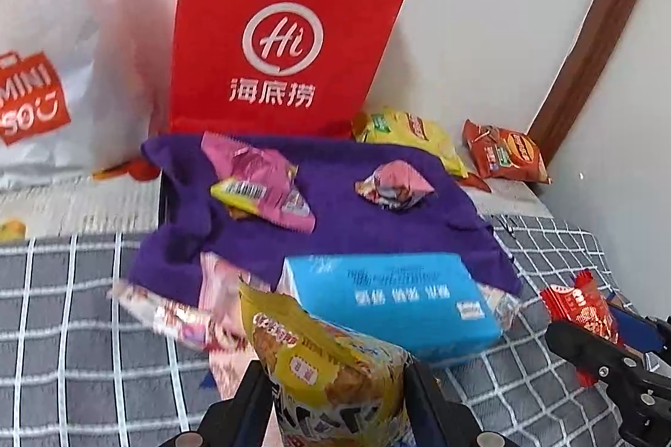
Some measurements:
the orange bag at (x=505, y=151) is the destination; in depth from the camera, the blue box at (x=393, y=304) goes farther
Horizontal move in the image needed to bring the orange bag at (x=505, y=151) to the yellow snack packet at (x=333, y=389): left.
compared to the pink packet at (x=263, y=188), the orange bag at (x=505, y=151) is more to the right in this shot.
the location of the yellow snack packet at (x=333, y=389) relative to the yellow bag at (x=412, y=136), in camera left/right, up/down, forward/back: 0.11 metres left, 0.23 metres down and 0.41 metres back
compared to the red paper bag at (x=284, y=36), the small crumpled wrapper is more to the right in this shot.
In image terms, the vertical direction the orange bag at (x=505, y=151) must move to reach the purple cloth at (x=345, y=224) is down.
